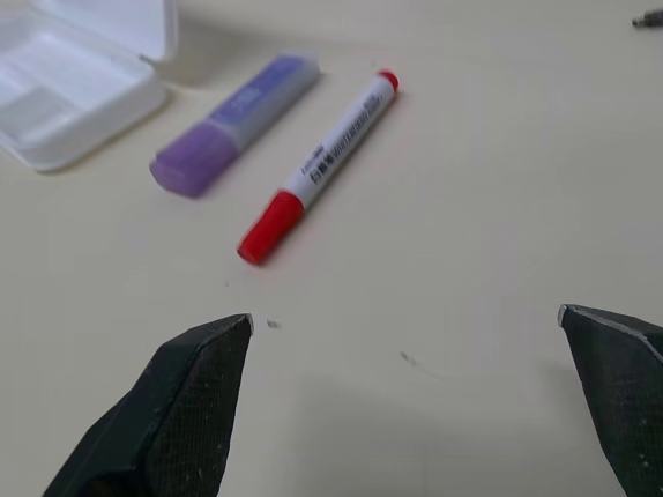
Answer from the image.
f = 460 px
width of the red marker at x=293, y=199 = 0.5 inches
